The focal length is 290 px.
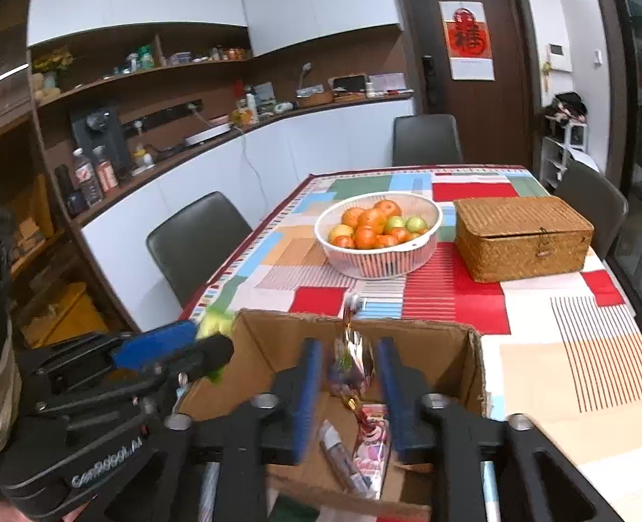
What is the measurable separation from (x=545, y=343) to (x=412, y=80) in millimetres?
1930

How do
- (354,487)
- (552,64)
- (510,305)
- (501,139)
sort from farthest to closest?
(501,139) > (552,64) > (510,305) > (354,487)

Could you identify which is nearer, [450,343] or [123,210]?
[450,343]

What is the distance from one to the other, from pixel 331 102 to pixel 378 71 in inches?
16.05

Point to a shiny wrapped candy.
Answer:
(351, 359)

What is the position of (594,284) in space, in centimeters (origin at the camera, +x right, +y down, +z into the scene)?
(47.7, 4.0, 34.2)

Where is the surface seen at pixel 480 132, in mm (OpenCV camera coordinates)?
(1210, -1007, 1856)

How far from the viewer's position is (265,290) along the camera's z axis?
1.858ft

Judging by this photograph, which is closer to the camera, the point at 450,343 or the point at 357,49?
the point at 450,343

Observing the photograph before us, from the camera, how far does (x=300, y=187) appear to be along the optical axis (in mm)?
1068

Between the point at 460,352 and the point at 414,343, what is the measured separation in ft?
0.138

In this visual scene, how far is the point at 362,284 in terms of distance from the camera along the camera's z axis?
51.2 centimetres

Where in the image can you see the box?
[359, 324]

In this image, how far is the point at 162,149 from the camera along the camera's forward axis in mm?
1410

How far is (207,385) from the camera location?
0.769ft

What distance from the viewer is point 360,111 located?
5.487ft

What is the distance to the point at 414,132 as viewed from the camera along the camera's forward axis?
1430 millimetres

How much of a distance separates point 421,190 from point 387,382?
821mm

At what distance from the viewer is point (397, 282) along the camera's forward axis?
49.4 centimetres
